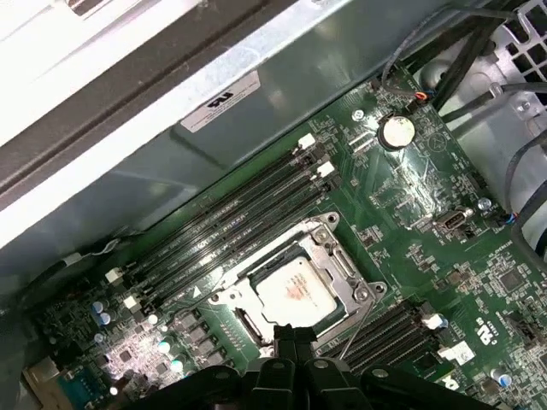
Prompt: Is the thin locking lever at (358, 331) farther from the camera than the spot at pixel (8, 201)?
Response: yes

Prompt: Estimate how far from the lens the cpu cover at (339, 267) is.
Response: 21.6 centimeters

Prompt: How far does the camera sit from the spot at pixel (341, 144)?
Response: 22.2 centimeters

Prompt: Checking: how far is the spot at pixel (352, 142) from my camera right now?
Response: 22.1 centimeters

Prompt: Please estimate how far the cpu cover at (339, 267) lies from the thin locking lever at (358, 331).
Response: 4.5 centimeters

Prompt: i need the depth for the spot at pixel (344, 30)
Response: 12.5 centimeters

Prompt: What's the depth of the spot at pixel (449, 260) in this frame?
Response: 22.0 centimeters

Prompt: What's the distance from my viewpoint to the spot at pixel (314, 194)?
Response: 21.7 centimeters

